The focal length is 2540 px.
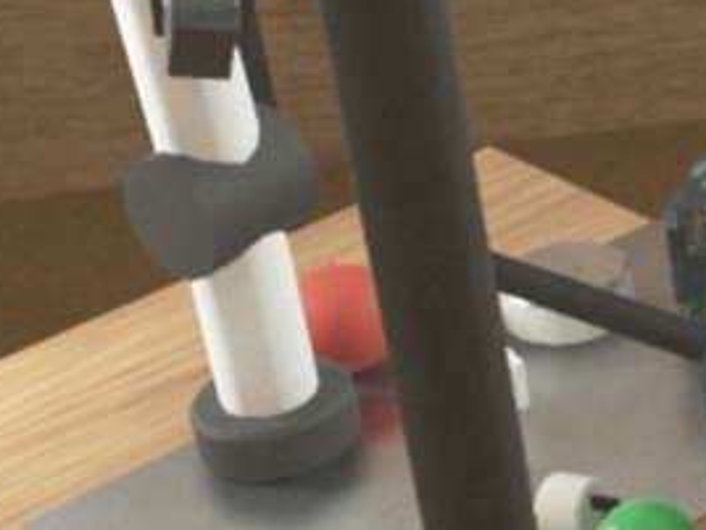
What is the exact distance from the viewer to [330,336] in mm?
1587

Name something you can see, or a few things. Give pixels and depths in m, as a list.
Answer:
- plug (572, 510): 1.379 m
- cube (201, 35): 1.326 m

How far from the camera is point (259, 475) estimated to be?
152.0cm

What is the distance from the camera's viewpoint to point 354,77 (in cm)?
82.6

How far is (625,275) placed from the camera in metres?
1.605

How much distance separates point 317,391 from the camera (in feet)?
5.052

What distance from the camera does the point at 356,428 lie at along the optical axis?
154.6cm

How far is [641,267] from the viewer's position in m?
1.680

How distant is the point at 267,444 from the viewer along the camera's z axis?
59.40 inches
